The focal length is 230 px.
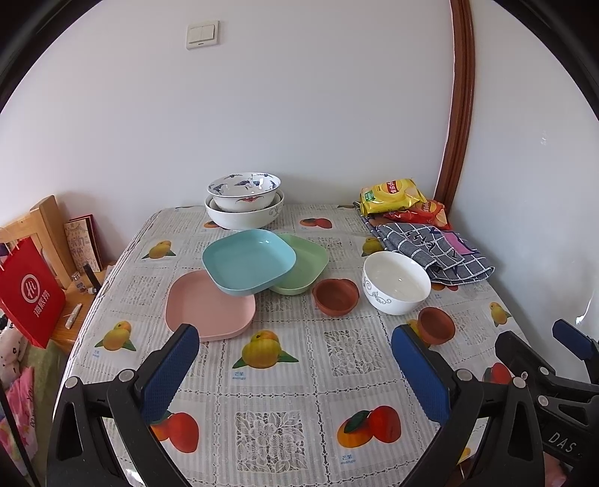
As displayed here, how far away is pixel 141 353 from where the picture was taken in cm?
27.0

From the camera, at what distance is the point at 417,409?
0.230 metres

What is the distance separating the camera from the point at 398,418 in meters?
0.223

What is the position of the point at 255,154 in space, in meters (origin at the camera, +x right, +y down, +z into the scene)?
(-0.114, -0.299, 0.595)

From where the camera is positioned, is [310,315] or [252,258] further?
[252,258]

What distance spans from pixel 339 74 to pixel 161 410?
2.390ft

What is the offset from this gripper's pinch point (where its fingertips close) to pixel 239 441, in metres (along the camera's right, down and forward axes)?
(-0.065, 0.172, 0.067)

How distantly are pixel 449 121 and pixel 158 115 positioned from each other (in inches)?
36.84

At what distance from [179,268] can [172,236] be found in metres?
0.137

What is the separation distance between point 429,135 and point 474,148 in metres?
0.168

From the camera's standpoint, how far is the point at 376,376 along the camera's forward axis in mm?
273

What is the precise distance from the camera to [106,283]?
375 millimetres

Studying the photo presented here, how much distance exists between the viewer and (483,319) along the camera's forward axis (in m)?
0.344

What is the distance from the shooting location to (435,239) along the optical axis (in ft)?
1.621

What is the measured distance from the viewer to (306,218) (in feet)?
2.010

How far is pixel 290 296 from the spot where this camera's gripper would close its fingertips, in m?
0.259

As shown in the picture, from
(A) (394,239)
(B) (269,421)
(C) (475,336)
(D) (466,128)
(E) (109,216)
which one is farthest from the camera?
(E) (109,216)

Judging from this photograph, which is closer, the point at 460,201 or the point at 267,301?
the point at 267,301

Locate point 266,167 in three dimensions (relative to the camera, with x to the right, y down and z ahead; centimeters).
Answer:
(-8.4, -26.9, 62.2)

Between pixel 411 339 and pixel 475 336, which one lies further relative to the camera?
pixel 475 336

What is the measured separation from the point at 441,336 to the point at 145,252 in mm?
619

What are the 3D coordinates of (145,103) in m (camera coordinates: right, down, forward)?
(-0.433, -0.455, 0.439)

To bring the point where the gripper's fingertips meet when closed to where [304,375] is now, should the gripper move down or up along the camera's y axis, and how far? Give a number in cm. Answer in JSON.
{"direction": "down", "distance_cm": 11.5}

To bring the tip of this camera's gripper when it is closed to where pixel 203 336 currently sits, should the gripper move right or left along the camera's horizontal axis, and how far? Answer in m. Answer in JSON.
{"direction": "left", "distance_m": 0.124}

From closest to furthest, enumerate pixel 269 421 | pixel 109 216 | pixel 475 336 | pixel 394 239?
pixel 269 421 → pixel 475 336 → pixel 394 239 → pixel 109 216

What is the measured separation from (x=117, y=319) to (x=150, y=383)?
365 mm

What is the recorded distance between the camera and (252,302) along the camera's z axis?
33.9cm
